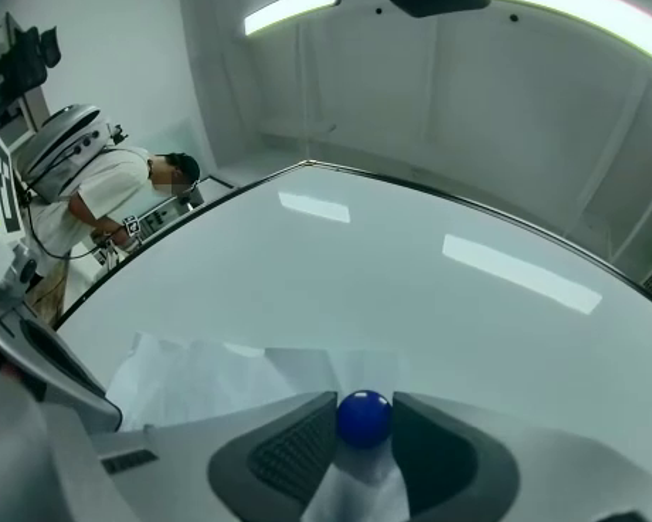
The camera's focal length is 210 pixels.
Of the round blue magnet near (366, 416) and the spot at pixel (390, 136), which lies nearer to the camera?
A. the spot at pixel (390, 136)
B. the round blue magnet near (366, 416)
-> B
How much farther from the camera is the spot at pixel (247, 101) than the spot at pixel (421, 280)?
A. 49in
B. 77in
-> B
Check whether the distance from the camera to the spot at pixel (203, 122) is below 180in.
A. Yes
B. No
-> A
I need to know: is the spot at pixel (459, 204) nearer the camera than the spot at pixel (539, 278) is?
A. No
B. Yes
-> A
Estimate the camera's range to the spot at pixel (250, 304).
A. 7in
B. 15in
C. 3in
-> A
